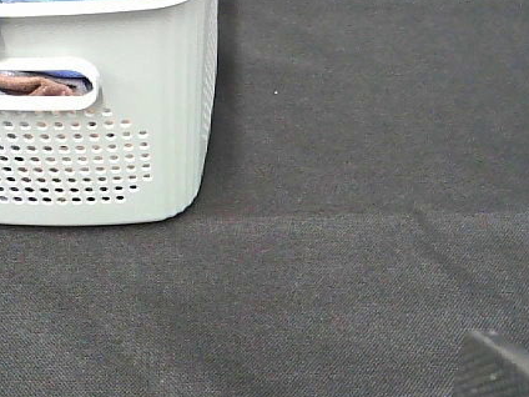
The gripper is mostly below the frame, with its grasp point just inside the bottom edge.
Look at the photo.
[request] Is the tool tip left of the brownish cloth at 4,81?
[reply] No.
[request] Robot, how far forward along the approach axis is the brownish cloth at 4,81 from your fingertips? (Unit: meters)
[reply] About 0.39 metres.
